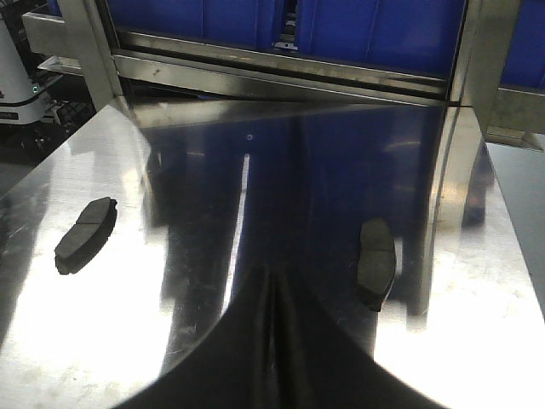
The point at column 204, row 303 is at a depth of 0.391 meters.
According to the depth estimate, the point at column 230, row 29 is 0.760 meters from the camera.
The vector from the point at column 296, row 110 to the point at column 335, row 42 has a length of 0.154 meters.
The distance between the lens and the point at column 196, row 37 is 0.780 meters.
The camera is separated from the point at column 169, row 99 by 0.742 meters.
